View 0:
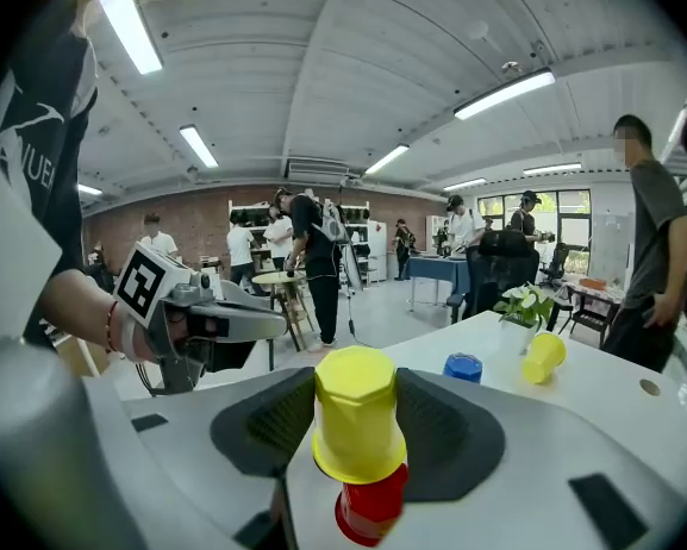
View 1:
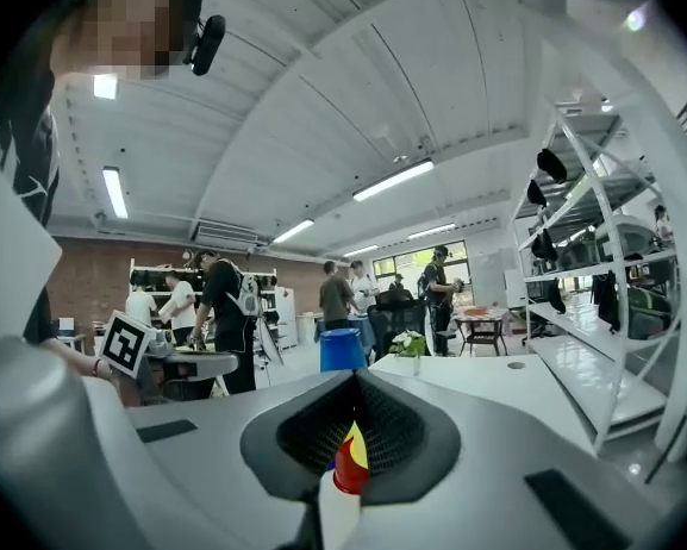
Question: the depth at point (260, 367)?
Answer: Roughly 2.8 m.

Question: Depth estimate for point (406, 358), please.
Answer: Roughly 0.5 m.

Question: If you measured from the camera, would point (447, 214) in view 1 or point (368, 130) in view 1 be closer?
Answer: Point (368, 130) in view 1.

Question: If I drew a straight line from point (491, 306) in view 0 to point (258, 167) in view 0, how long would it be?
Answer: Roughly 4.7 m.

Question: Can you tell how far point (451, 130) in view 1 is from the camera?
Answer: Roughly 1.7 m.

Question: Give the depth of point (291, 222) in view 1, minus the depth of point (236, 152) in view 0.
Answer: 1.1 m.

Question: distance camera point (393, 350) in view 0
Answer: Roughly 0.4 m.

